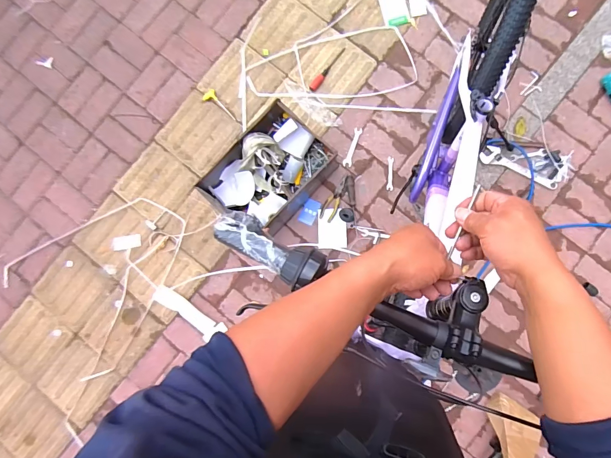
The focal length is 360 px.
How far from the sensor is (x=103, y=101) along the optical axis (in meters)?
1.50

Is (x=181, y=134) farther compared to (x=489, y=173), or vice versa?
(x=181, y=134)

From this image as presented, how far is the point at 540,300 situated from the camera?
334mm

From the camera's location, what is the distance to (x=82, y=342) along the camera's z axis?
1.40 meters

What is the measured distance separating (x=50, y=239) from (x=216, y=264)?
0.65m

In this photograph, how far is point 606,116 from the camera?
1.16 m

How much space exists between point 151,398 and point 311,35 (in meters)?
1.38

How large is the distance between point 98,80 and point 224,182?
0.66m

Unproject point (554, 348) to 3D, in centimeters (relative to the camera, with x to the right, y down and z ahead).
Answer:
(23.4, 11.2, 31.5)

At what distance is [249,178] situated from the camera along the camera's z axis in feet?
4.47

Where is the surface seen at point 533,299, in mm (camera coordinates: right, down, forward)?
(231, 72, 343)

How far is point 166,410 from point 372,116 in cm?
123.1

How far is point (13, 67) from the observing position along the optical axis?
1576mm

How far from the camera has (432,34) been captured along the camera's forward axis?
4.273ft

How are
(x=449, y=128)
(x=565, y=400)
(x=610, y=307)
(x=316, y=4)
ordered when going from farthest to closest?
(x=316, y=4) → (x=610, y=307) → (x=449, y=128) → (x=565, y=400)

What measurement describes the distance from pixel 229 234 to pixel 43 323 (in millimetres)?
1410

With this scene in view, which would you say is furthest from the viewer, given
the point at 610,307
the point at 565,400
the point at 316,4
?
the point at 316,4

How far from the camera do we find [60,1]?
1558 millimetres

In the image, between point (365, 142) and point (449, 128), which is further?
point (365, 142)

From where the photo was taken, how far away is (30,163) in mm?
1497

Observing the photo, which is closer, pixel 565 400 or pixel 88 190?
pixel 565 400

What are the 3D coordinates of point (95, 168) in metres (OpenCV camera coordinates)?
(-0.787, -0.233, 1.487)

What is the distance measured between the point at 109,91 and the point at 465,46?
1300mm
